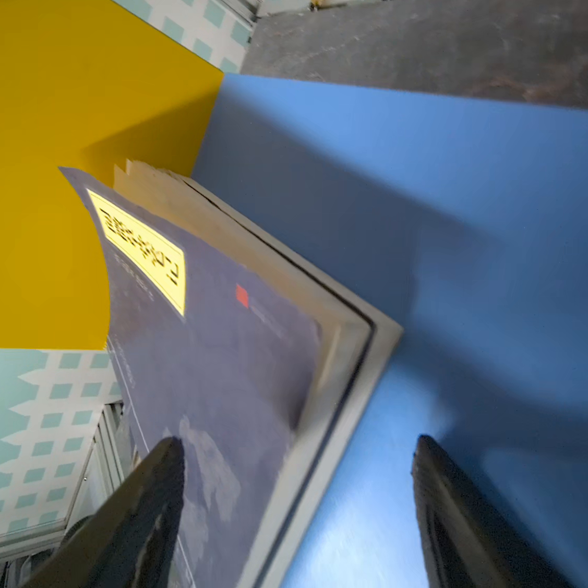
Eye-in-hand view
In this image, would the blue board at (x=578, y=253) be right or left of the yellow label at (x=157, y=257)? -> Right.
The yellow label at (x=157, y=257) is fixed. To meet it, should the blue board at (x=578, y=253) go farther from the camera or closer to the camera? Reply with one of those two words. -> Farther.
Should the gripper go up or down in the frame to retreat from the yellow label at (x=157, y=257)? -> Down.
